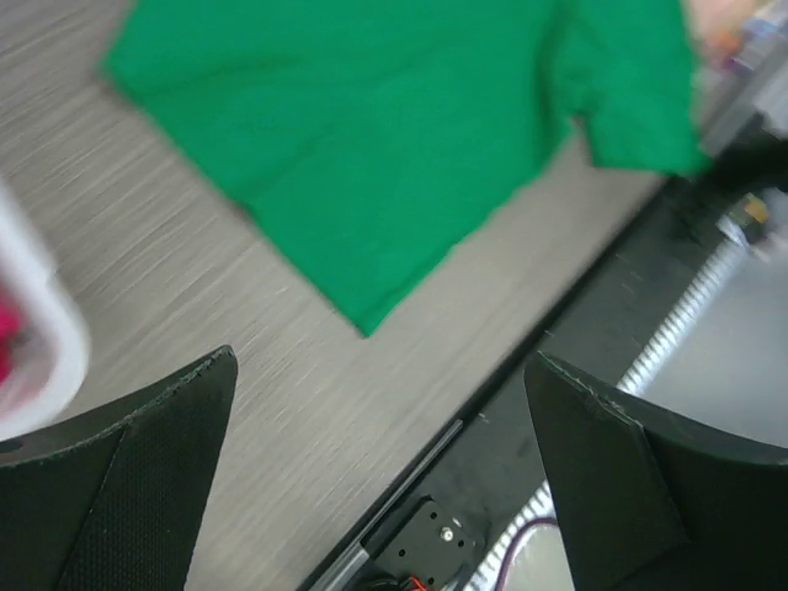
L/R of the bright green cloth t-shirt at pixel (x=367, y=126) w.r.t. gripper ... Left
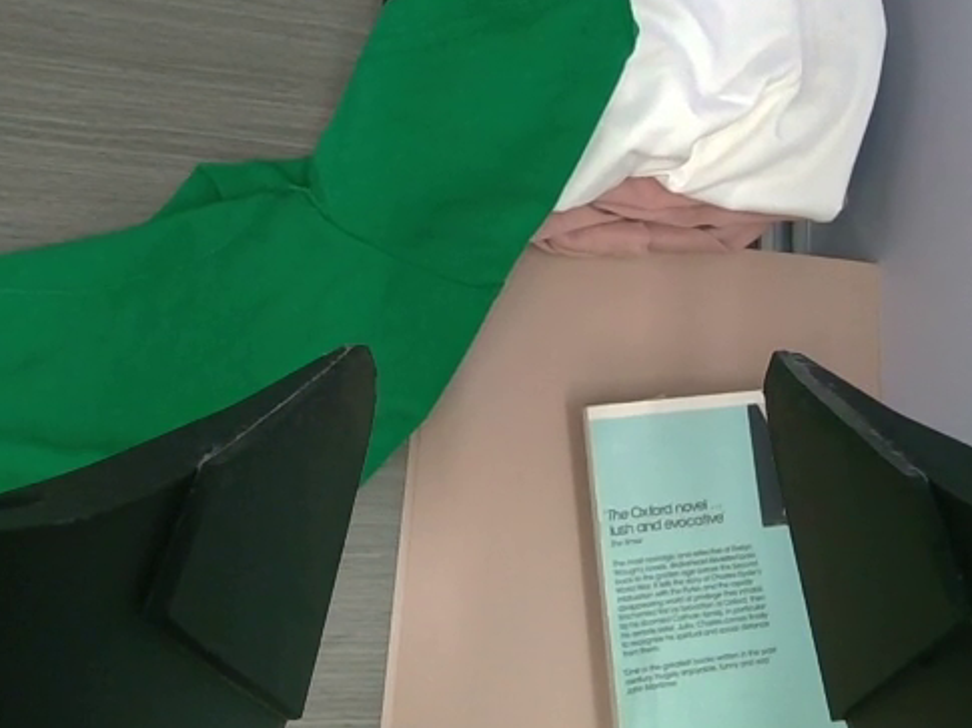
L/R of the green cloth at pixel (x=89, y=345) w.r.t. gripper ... Left
